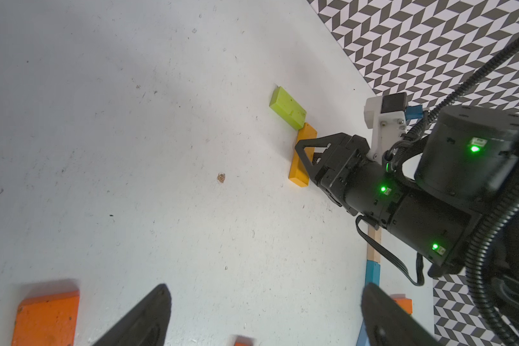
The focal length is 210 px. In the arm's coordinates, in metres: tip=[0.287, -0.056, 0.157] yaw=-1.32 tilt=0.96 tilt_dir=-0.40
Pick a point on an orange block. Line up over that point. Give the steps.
Orange block: at (45, 321)
Spot straight below the gripper: (158, 254)
Error right in the picture ≈ -0.070 m
Error up in the picture ≈ -0.031 m
Picture right, in the arm's axes = (cos(yaw), sin(yaw)) = (cos(-1.32), sin(-1.32)) = (0.248, -0.969)
Picture up, in the arm's axes = (-sin(yaw), cos(yaw)) = (0.969, 0.248)
Move = error right × picture right + error up × picture up = -0.070 × (0.248, -0.969) + (-0.031) × (0.969, 0.248) = (-0.047, 0.060) m
Goal = tip + move = (0.287, -0.056) + (-0.047, 0.060) = (0.240, 0.004) m
Distance to move = √((-0.047)² + 0.060²) = 0.076 m
Lined up to begin with (within 0.02 m)? 0.076 ≥ 0.02, so no
